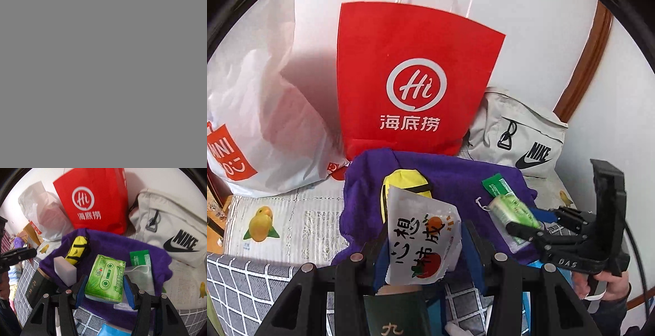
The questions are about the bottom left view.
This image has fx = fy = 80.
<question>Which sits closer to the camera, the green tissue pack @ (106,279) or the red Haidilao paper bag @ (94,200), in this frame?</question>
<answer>The green tissue pack.</answer>
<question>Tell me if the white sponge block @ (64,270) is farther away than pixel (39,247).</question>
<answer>No.</answer>
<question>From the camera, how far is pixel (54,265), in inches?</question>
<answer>Around 7.7 in.</answer>
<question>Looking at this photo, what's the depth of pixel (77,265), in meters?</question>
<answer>Around 0.228 m.</answer>
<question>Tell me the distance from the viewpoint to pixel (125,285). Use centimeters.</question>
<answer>Around 10.0 cm.</answer>
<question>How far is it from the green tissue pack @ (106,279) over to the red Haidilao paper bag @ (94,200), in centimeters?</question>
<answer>Around 21.0 cm.</answer>
